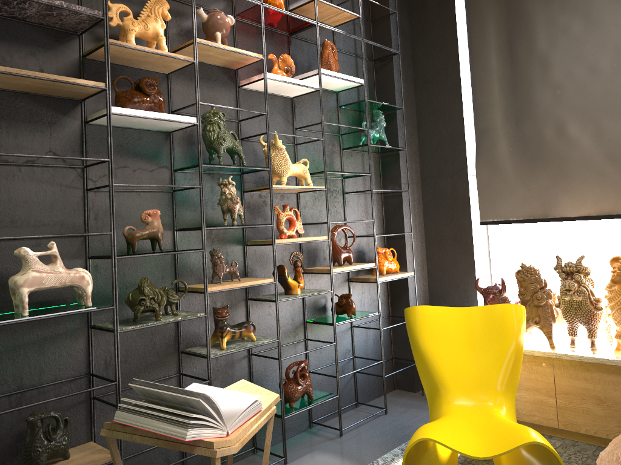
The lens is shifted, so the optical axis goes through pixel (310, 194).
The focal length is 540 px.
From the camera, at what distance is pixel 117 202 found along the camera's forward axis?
2771 mm

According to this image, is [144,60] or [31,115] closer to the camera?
[31,115]

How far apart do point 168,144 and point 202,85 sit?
0.45 meters

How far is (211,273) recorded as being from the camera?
124 inches

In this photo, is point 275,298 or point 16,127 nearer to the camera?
point 16,127

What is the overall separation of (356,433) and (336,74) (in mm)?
2423

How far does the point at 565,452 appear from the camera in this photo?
9.94ft

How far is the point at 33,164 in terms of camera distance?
2474 millimetres

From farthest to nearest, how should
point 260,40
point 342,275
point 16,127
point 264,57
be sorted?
point 342,275, point 260,40, point 264,57, point 16,127

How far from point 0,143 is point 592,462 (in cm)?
338

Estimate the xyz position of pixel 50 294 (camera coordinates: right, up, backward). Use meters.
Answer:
(-1.21, -0.47, -2.49)

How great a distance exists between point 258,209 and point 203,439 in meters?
1.67

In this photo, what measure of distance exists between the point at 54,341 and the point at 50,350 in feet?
0.13

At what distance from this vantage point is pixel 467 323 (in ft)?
9.63

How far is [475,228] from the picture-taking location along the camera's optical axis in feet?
14.1

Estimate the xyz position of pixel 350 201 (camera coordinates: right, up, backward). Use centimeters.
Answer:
(31, -6, -416)

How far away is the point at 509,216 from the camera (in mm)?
4058

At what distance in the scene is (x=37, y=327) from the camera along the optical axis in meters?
2.44

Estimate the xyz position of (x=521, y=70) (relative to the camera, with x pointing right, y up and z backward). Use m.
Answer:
(1.57, 0.92, -3.99)

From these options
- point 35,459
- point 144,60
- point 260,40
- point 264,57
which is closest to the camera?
point 35,459

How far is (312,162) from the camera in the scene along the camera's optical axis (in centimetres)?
388

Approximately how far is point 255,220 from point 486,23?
7.92 feet

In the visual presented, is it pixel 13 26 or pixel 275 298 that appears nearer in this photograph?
pixel 13 26
